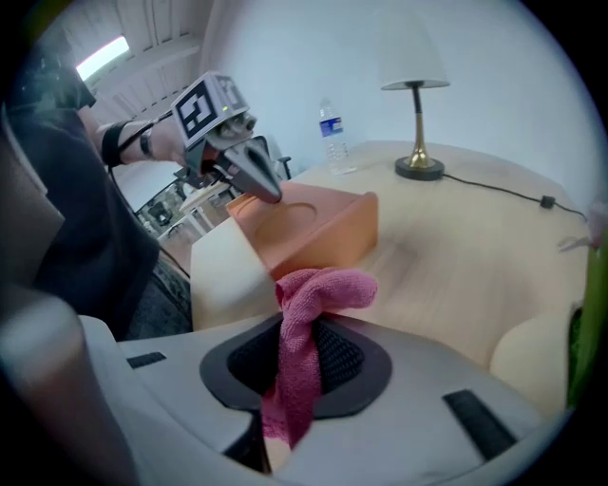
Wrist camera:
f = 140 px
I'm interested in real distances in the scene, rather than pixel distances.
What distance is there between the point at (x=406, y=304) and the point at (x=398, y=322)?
0.021 meters
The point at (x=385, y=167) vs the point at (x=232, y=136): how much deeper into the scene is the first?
0.207 meters
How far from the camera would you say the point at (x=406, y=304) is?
0.123 meters
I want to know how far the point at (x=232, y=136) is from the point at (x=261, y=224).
0.126 meters
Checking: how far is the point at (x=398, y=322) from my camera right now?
0.114 meters
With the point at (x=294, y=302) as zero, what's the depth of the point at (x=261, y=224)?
0.090 meters
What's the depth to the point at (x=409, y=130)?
0.485 meters
